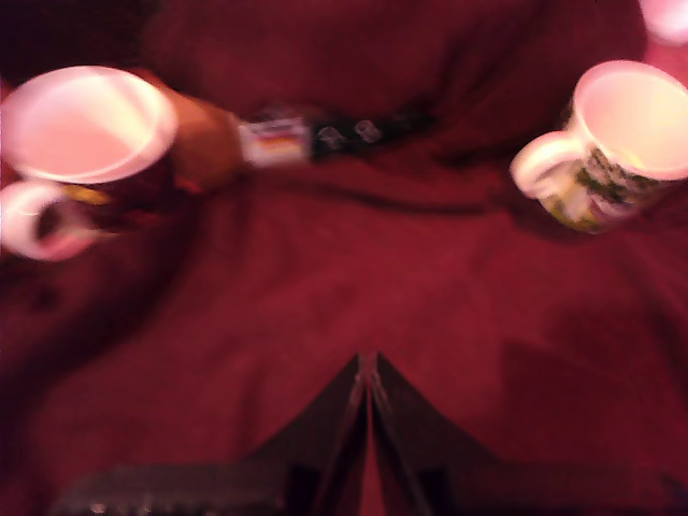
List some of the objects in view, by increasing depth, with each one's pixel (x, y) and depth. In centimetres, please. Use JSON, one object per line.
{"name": "dark red mug", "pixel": [88, 147], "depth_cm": 26.9}
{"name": "white floral mug", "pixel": [622, 143], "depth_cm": 32.7}

